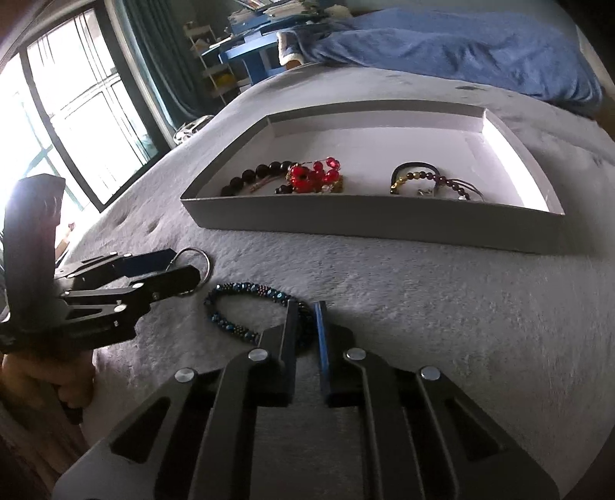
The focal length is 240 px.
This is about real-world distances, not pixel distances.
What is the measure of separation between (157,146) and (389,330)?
2253 millimetres

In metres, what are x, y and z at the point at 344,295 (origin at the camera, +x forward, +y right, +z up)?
(0.126, 0.022, -0.024)

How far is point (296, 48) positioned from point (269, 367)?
3.628 feet

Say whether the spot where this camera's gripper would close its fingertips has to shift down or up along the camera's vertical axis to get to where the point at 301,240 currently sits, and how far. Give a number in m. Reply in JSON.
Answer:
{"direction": "up", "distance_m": 0.045}

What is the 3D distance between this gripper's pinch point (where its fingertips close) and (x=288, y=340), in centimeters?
4.1

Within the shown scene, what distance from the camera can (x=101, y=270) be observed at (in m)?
0.147

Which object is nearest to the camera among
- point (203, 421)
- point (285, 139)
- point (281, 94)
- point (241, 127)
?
point (203, 421)

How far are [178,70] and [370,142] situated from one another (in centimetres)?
203.1

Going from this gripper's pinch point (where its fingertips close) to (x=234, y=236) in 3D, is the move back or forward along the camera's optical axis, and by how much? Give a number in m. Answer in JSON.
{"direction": "forward", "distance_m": 0.056}

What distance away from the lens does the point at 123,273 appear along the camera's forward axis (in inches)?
6.44

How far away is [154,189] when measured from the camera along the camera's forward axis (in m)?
0.319

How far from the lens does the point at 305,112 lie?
0.881ft

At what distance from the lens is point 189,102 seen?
59.04 inches

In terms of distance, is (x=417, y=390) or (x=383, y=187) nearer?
(x=417, y=390)

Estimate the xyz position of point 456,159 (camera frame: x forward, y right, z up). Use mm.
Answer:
(179, 145, 89)

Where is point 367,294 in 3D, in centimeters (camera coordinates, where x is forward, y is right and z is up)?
(12.3, 3.4, -2.2)

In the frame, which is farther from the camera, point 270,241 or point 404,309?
point 270,241

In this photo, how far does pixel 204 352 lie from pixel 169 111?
2.022 metres

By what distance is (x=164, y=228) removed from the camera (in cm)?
23.4

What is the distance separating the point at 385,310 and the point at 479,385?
64 millimetres

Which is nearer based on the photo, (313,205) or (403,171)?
(313,205)

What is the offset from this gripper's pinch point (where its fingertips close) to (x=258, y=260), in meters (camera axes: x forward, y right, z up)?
(0.031, -0.032, 0.031)

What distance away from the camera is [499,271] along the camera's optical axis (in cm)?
10.5

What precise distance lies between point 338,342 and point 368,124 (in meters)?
0.262

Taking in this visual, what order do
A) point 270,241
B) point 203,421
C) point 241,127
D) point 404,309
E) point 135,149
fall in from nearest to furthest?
1. point 203,421
2. point 404,309
3. point 270,241
4. point 241,127
5. point 135,149

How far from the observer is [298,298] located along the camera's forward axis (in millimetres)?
133

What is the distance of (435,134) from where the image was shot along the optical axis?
214 millimetres
